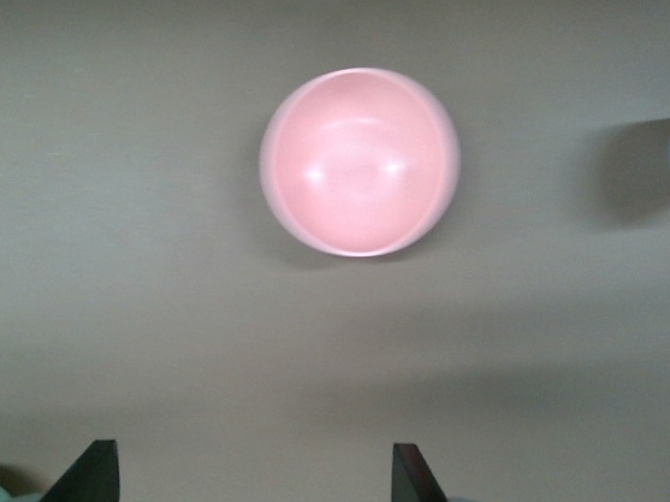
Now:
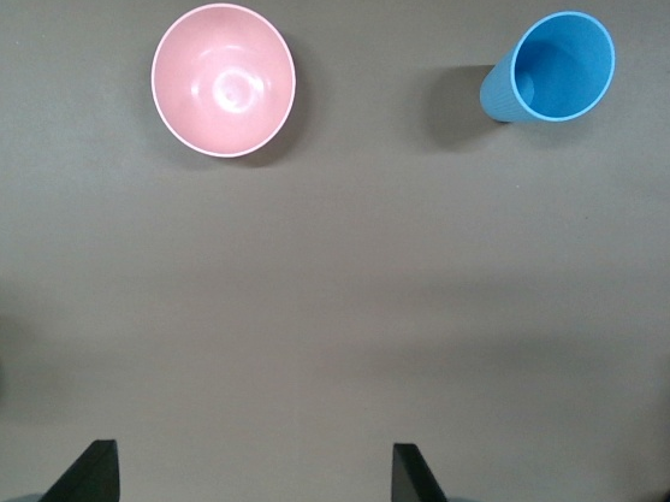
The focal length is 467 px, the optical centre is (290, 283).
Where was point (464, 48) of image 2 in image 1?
[647, 100]
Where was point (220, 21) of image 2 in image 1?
[347, 90]
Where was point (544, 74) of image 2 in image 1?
out of view
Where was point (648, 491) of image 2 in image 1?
out of view
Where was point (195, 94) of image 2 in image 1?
[313, 178]
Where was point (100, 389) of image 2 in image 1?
out of view
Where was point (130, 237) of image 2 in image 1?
[230, 357]
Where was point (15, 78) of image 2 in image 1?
[90, 174]
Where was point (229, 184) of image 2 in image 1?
[354, 285]
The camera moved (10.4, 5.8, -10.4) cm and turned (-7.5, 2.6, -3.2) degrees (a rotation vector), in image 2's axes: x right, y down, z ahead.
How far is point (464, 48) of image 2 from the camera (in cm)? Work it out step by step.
Match in image 1: (647, 100)
Lens distortion: small
Without the rotation = (647, 100) rotated by (7.5, -2.6, 3.2) degrees = (646, 54)
Parallax in x = 646 − 464 = 182 px
Pixels from centre = 646 − 290 = 356 px
Depth = (focal length × move right − pixels from centre × move ahead) ÷ parallax = (467 × 10.4 − 356 × (-10.4)) ÷ 182 = (4856.8 − (-3702.4)) ÷ 182 = 8559.2 ÷ 182 = 47.0 cm
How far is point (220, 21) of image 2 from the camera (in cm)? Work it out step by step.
Match in image 1: (347, 90)
Lens distortion: small
Without the rotation = (347, 90) rotated by (7.5, -2.6, 3.2) degrees = (342, 18)
Parallax in x = 342 − 220 = 122 px
Pixels from centre = 342 − 290 = 52 px
Depth = (focal length × move right − pixels from centre × move ahead) ÷ parallax = (467 × 10.4 − 52 × (-10.4)) ÷ 122 = (4856.8 − (-540.8)) ÷ 122 = 5397.6 ÷ 122 = 44.2 cm
